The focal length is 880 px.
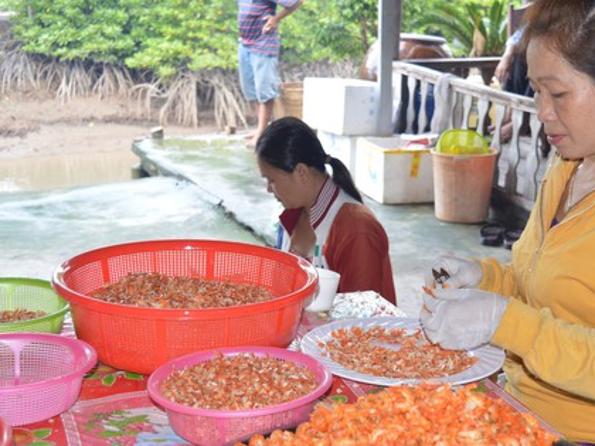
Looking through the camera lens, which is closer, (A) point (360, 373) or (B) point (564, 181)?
(A) point (360, 373)

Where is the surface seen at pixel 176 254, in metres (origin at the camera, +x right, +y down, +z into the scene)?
(-0.32, 0.08, 2.34)

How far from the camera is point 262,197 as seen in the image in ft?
24.7

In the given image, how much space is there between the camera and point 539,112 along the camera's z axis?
1.94 meters

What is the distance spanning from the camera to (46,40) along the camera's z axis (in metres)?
14.8

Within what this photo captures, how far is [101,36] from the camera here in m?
15.3

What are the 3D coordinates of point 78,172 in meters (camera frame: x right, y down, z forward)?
(-3.23, -0.75, 13.10)

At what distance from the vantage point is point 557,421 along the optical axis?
2.01m

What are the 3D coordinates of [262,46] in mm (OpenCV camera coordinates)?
(-362, -1852, 9190)

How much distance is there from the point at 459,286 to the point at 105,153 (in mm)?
12926

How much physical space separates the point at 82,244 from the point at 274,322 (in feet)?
15.7

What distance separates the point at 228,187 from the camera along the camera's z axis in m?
7.94

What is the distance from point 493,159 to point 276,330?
4751 mm

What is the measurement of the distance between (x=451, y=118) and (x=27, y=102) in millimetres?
9771

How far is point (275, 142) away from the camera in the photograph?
319 cm

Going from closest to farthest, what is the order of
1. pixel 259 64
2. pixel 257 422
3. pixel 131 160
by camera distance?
pixel 257 422 → pixel 259 64 → pixel 131 160

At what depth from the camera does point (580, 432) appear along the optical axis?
1.96 meters

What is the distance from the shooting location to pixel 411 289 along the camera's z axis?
5131 millimetres

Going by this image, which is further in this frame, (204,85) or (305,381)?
(204,85)

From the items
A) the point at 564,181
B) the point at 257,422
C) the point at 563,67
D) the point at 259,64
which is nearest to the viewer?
the point at 257,422

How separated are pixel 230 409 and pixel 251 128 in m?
13.9

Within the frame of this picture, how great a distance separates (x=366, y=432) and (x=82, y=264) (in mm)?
1004

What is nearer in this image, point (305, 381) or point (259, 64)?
point (305, 381)
